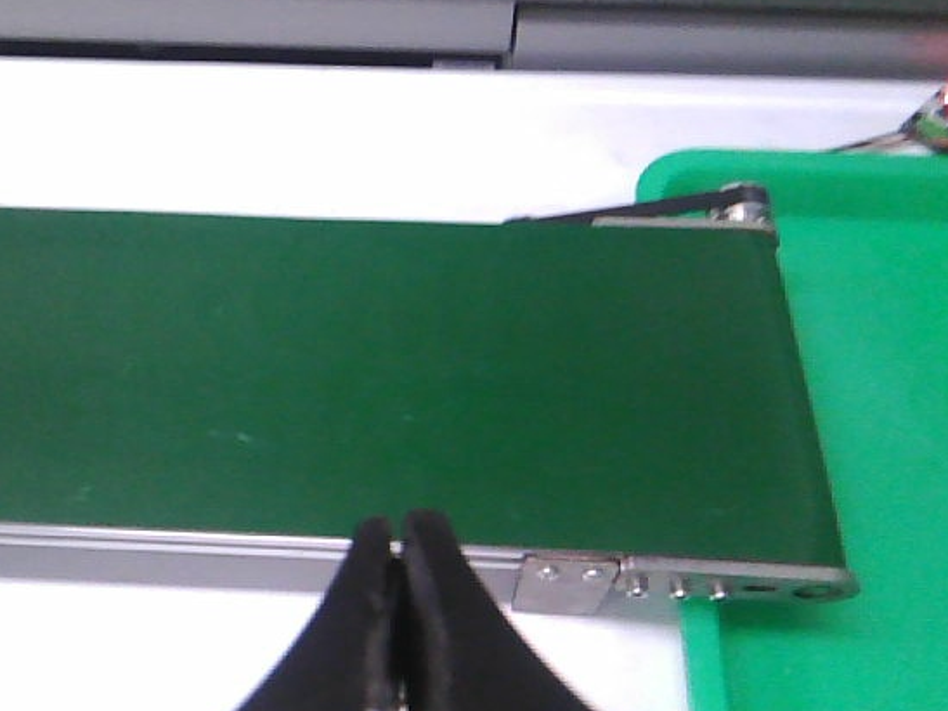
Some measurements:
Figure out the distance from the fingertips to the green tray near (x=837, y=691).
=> about 11.6 in
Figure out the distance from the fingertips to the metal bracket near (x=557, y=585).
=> about 8.5 in
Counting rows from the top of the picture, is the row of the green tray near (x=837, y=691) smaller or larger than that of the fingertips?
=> larger
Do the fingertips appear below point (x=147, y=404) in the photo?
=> yes
